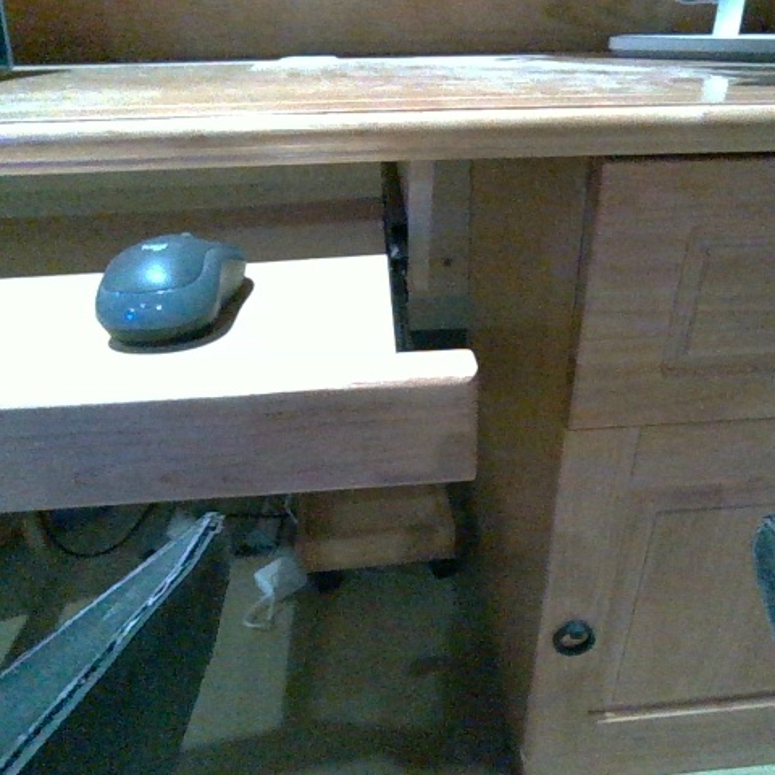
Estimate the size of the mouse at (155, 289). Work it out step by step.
Actual span ≈ 6.3 cm
Opposite edges: (99, 289), (238, 289)
Span in pixels = 238 - 99 = 139 px
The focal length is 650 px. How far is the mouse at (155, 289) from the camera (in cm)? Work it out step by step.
Depth = focal length * actual span / span in pixels = 650 * 6.3 / 139 = 29.5 cm
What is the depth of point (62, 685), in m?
0.066
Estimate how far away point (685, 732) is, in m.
0.715
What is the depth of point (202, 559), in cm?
9.0
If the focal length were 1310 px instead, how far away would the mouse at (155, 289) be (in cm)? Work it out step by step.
Depth = focal length * actual span / span in pixels = 1310 * 6.3 / 139 = 59.4 cm
